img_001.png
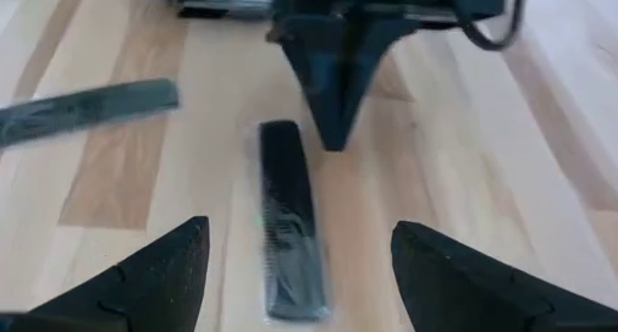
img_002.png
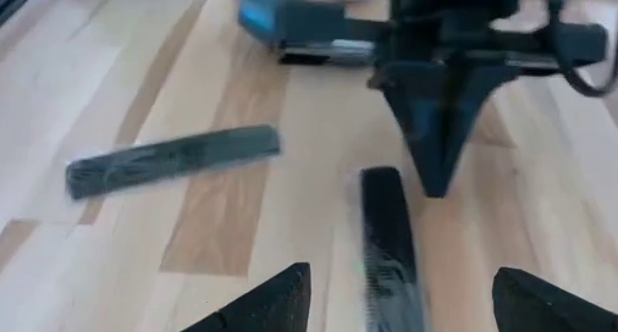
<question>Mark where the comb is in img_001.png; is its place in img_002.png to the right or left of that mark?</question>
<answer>Right</answer>
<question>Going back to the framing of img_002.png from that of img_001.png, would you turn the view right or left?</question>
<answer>Left</answer>
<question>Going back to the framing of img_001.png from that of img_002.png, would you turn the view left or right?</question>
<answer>Right</answer>
